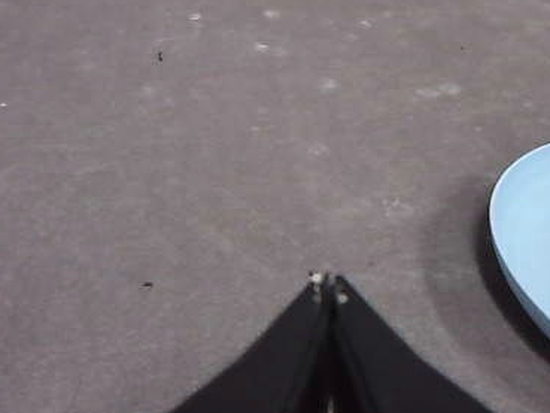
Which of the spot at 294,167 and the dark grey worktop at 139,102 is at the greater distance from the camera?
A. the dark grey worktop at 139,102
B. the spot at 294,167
A
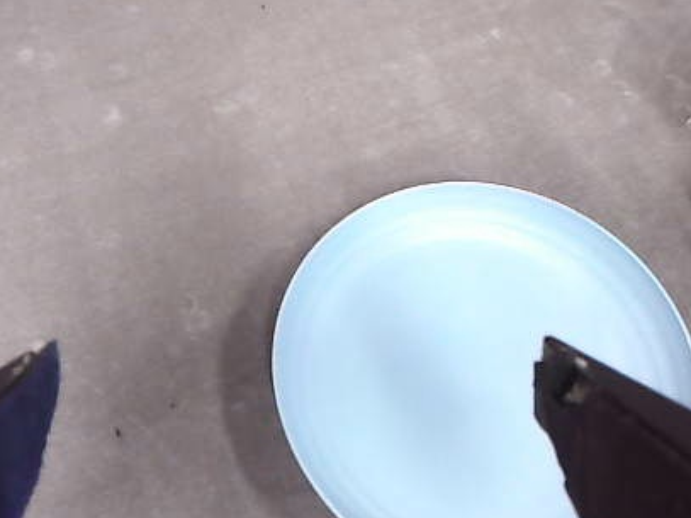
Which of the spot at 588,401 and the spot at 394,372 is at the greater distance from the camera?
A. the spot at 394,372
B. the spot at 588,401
A
